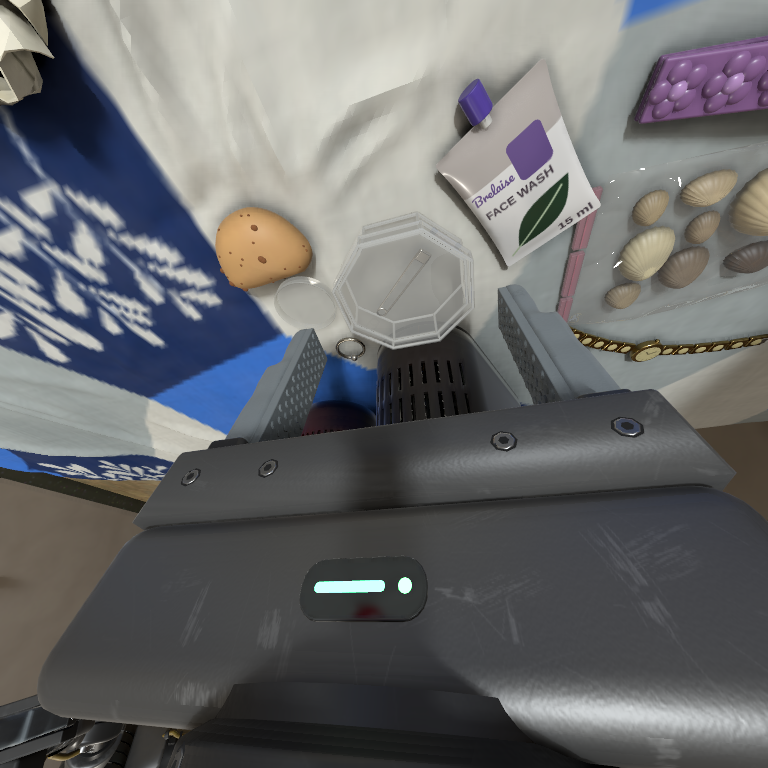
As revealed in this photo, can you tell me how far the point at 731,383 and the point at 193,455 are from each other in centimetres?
42.0

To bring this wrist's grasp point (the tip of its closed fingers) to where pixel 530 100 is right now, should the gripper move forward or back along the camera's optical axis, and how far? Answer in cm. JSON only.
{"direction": "back", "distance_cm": 3.3}

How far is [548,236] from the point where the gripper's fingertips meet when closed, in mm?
92

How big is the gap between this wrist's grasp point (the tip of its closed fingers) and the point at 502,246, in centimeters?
7.2

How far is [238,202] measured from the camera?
15.4cm

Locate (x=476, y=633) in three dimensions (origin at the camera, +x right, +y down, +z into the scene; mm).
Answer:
(11, 30, 37)

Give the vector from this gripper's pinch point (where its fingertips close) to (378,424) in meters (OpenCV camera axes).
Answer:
(-0.013, 0.055, 0.053)

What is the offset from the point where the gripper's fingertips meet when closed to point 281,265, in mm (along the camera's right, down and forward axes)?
(-63, -34, 10)

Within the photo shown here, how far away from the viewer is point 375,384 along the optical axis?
280 mm

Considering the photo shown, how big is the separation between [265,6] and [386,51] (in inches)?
1.65

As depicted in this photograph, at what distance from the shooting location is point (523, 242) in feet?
0.53

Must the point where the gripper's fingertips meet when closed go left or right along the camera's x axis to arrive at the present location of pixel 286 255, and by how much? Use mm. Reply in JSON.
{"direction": "left", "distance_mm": 60}

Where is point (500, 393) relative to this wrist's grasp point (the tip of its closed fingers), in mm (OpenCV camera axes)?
(81, 35, 88)

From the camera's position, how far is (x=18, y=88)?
4.05 inches

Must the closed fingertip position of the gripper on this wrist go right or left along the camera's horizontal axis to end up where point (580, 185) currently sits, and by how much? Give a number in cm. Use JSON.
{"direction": "right", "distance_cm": 8.0}

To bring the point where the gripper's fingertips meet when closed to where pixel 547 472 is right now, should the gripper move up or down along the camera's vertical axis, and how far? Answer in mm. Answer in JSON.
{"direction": "down", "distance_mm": 43}

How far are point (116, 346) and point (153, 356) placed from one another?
24 mm

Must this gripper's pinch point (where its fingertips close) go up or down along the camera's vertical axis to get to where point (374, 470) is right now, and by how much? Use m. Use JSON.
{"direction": "down", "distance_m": 0.045}

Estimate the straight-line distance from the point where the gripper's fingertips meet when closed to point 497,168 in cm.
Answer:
7.9

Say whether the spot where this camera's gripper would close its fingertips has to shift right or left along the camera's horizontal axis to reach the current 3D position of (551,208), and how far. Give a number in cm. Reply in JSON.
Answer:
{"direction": "right", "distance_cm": 7.1}
